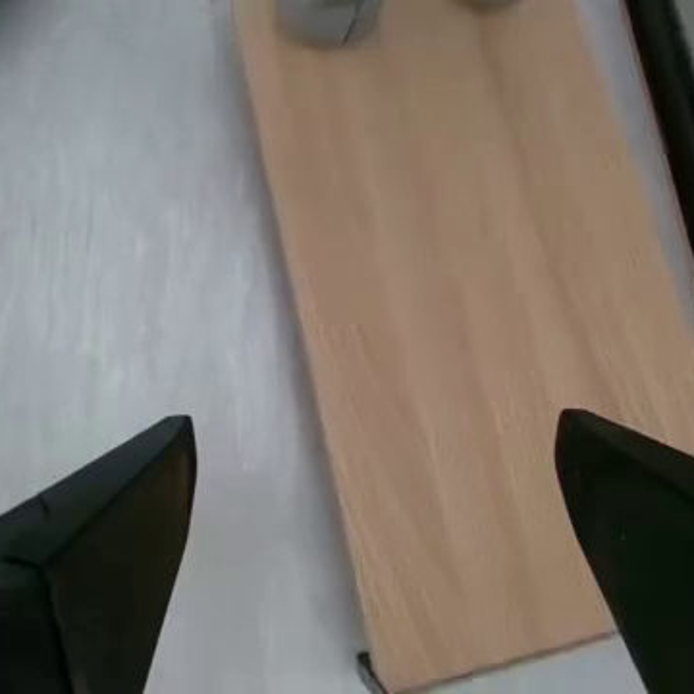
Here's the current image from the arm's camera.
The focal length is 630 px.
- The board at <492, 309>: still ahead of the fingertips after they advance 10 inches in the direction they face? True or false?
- False
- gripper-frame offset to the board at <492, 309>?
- Right by 2.9 inches / down by 1.4 inches / forward by 8.0 inches
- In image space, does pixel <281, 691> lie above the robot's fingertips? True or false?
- False
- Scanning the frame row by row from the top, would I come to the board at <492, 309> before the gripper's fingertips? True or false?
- True
